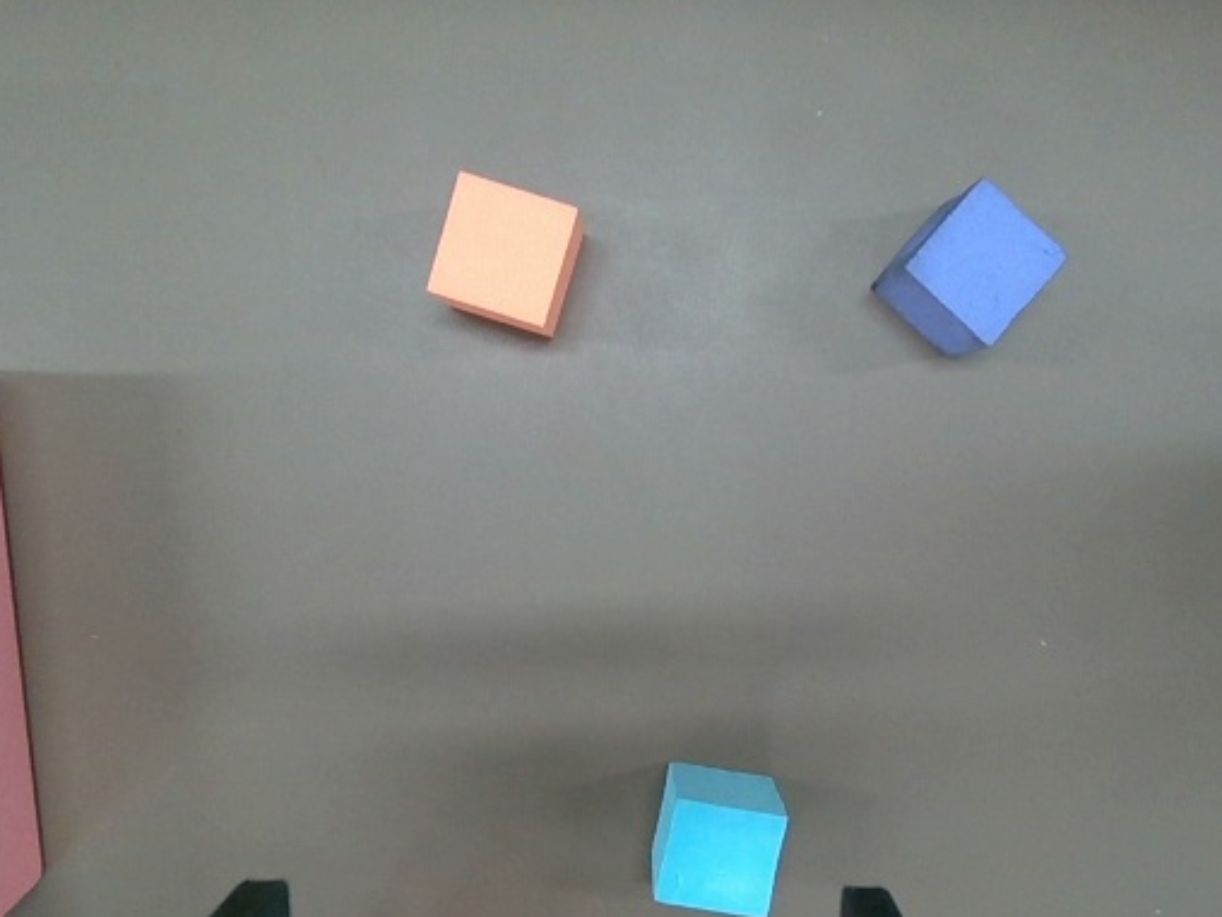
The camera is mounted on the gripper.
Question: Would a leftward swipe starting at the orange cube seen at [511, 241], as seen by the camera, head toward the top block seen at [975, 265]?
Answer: no

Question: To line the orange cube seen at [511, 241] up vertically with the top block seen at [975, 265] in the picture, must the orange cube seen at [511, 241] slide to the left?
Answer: no

